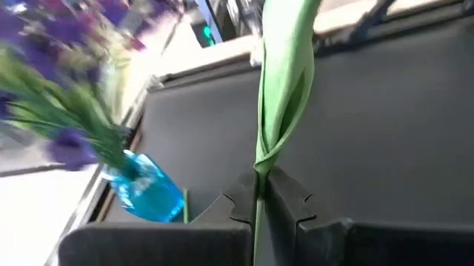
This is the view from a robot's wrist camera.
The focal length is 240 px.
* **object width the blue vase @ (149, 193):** 2.6 in
